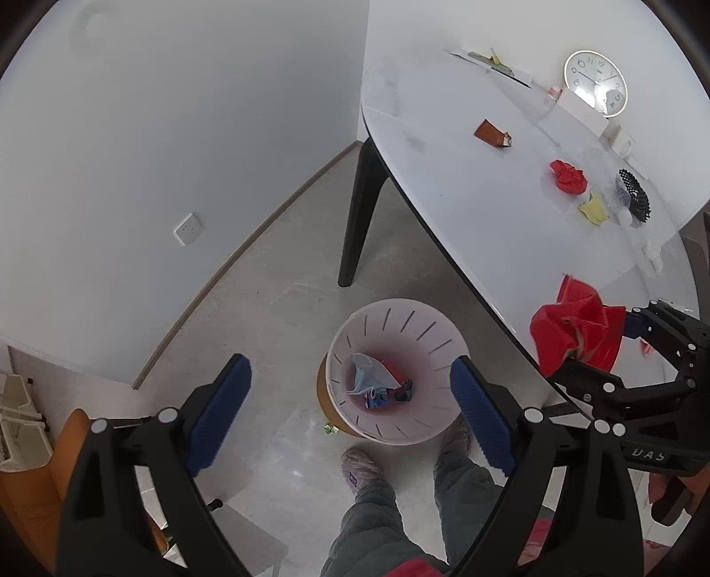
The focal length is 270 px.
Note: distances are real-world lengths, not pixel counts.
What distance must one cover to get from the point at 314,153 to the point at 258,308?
731mm

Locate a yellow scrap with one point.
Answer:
(593, 208)

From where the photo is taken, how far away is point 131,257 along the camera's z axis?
23.68 inches

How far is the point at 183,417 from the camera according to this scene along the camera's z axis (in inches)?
2.67

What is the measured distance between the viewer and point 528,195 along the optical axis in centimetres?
31.7

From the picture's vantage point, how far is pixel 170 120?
18.74 inches

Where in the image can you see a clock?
[594, 82]

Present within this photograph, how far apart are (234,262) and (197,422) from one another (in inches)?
43.94

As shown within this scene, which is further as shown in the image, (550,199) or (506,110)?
(506,110)

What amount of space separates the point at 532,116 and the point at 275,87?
76.6cm

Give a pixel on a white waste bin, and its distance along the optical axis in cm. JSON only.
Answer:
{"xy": [399, 319], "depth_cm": 53.7}

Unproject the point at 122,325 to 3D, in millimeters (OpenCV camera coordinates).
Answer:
(-754, 121, 668)

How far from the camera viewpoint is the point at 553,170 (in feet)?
1.109

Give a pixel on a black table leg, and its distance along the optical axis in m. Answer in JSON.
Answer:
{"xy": [359, 214], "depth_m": 0.658}

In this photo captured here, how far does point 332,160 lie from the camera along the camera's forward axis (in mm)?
1304

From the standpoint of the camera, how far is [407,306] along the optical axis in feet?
1.618

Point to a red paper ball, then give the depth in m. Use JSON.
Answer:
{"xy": [568, 175], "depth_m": 0.314}

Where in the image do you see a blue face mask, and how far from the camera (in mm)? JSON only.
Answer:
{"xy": [369, 377], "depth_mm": 606}

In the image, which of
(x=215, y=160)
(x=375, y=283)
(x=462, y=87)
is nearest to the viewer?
(x=462, y=87)

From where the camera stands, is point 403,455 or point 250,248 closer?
point 403,455

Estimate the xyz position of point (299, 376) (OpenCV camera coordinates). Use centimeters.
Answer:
(-17.7, 30.7, 91.9)

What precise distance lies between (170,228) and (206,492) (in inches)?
37.38

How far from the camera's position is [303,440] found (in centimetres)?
82.7
